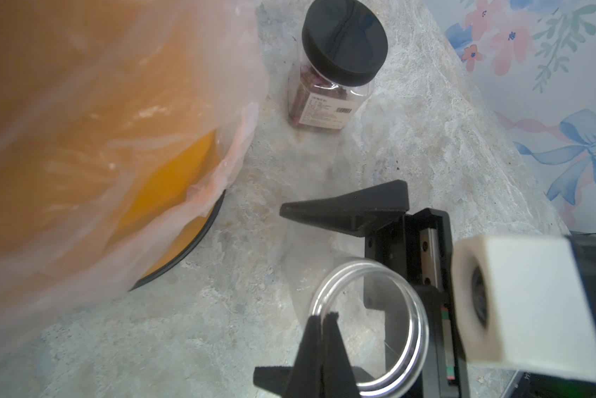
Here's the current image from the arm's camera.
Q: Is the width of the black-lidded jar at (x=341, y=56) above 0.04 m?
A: yes
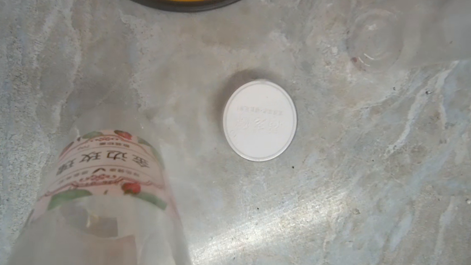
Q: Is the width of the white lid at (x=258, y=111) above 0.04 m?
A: yes
